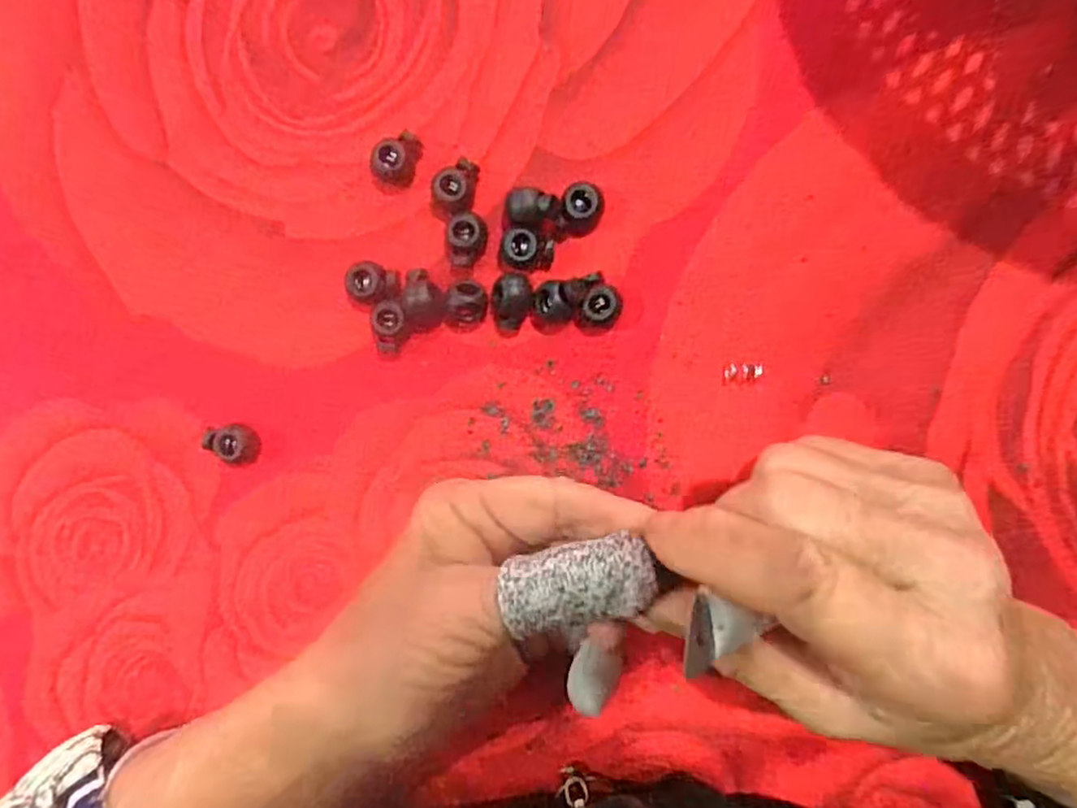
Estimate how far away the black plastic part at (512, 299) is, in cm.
23.7
